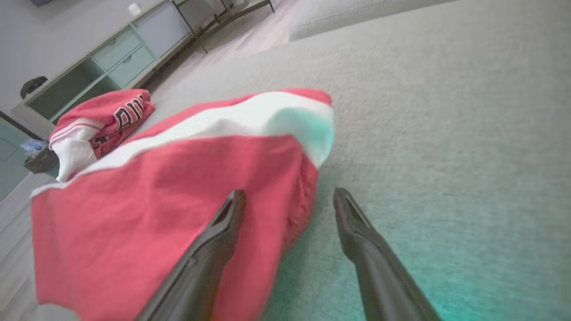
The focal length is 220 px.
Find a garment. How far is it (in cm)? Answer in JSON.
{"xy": [94, 127], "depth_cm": 33.6}
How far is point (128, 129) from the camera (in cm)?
37.1
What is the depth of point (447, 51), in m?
0.159
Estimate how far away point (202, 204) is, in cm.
10.1
